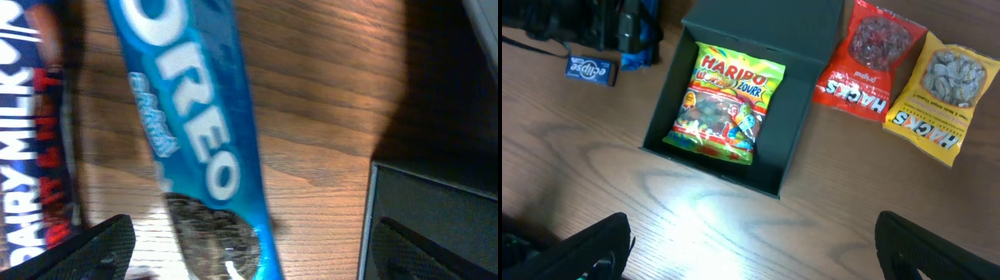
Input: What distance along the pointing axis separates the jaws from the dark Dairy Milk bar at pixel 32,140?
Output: 0.3 inches.
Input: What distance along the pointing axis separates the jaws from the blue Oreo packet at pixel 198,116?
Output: 0.5 inches.
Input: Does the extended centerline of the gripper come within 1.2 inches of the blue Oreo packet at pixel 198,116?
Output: No.
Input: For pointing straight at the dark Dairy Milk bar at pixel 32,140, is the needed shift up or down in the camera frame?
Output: Up.
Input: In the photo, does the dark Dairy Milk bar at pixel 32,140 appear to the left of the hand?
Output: Yes.
